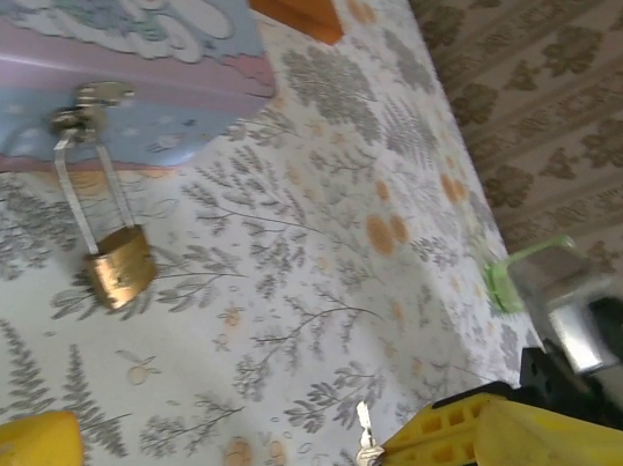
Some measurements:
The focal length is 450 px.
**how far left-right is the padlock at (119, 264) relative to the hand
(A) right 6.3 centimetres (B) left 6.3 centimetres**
B

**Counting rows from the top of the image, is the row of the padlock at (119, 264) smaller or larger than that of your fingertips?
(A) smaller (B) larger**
A

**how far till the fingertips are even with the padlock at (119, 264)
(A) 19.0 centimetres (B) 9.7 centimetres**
B

